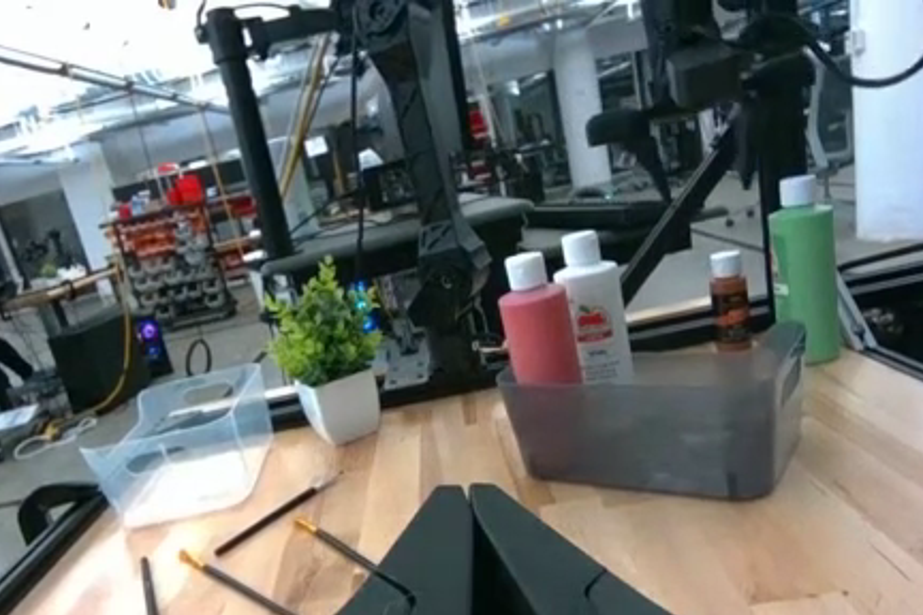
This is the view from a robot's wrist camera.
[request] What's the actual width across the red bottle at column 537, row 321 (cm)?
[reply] Approximately 4.7 cm.
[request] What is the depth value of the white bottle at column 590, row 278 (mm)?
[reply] Its depth is about 529 mm.
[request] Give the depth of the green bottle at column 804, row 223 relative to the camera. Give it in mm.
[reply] 582 mm.
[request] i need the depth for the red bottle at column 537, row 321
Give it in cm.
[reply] The red bottle at column 537, row 321 sits about 50.2 cm away.
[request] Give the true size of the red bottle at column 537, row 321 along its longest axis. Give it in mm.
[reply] I'd say 96 mm.
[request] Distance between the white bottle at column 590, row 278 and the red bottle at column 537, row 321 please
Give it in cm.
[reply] I get 6.4 cm.
